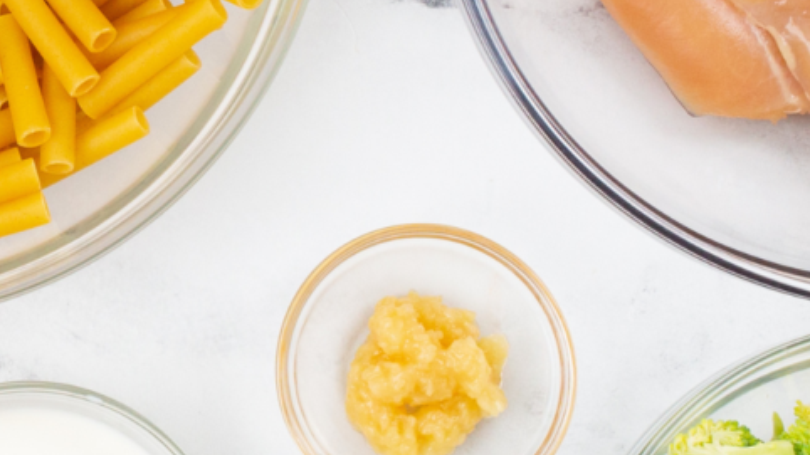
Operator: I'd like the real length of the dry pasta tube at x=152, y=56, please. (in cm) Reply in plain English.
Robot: Around 4.3 centimetres long.
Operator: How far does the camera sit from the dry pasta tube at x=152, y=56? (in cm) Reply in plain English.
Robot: Close to 46.7 centimetres.
